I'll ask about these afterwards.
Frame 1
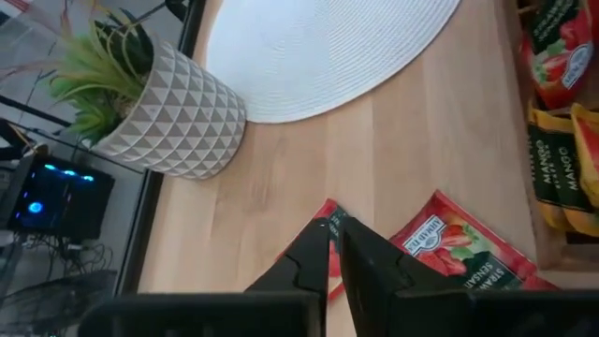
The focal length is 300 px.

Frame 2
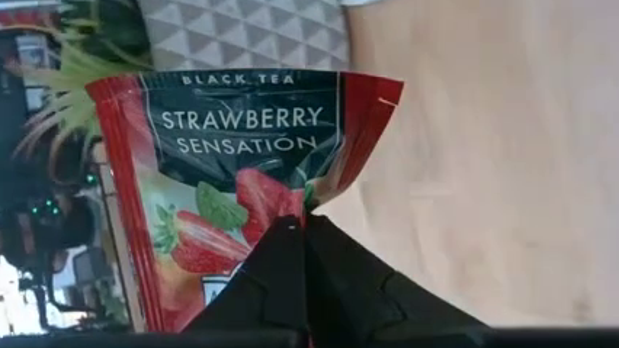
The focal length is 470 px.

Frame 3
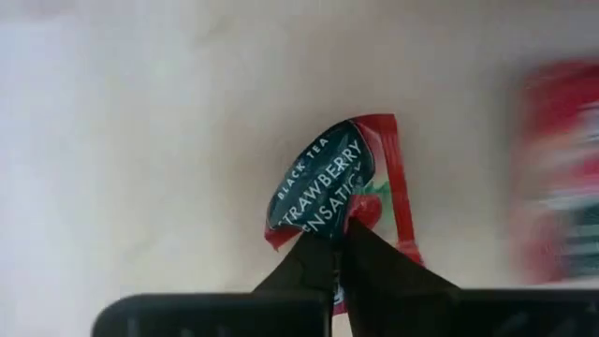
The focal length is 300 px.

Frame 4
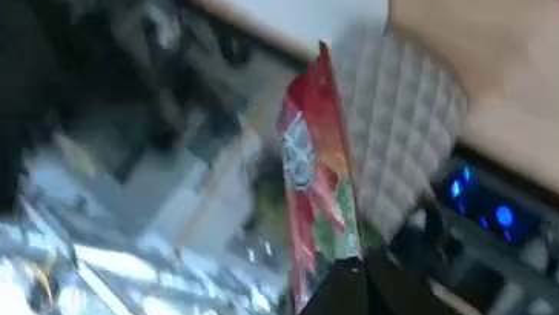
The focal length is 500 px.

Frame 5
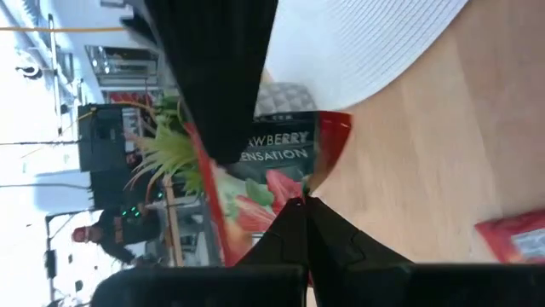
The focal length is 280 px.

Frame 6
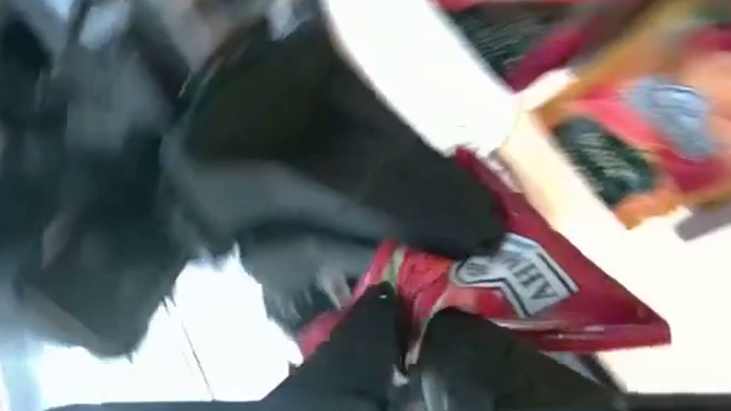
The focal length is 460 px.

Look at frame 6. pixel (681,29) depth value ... 155mm.
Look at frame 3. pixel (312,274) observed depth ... 64mm.
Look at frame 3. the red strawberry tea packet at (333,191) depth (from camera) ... 89mm.
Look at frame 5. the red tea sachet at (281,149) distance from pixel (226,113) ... 25mm.
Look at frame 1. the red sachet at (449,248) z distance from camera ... 210mm.
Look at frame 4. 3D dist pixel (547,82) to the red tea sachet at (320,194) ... 239mm.
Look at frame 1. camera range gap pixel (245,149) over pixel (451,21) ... 84mm.
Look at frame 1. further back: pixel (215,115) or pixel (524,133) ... Pixel (215,115).
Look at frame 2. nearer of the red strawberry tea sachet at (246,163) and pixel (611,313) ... The red strawberry tea sachet at (246,163).
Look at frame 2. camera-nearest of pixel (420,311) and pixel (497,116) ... Pixel (420,311).
